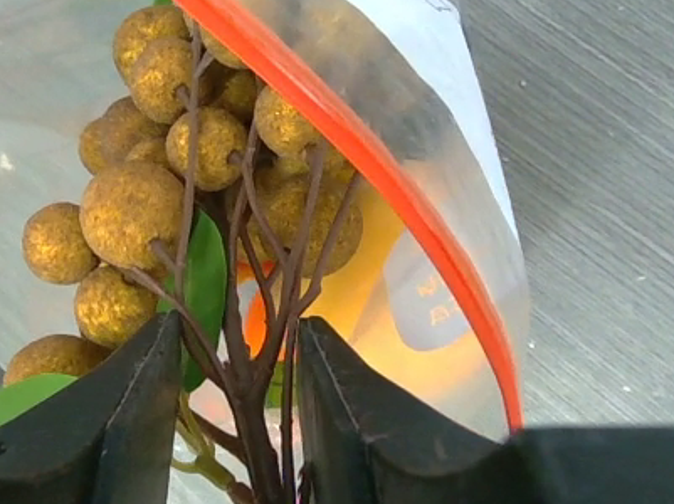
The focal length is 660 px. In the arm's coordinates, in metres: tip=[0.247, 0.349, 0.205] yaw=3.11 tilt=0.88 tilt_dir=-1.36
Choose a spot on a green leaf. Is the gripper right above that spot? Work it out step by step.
Green leaf: pixel (205, 266)
Spot straight below the gripper: (237, 326)
Offset right in the picture ≈ -0.009 m
Offset up in the picture ≈ 0.014 m
Picture right, in the arm's axes = (cos(yaw), sin(yaw)) = (cos(3.11), sin(3.11)) = (-1.000, 0.032)
Picture up, in the arm's axes = (-sin(yaw), cos(yaw)) = (-0.032, -1.000)
Move = offset right × picture right + offset up × picture up = -0.009 × (-1.000, 0.032) + 0.014 × (-0.032, -1.000) = (0.009, -0.014) m
Goal = tip + move = (0.247, 0.349) + (0.009, -0.014) = (0.256, 0.335) m
Distance to move = √(0.009² + (-0.014)²) = 0.017 m
Lined up (within 0.02 m)? 0.017 < 0.02, so yes
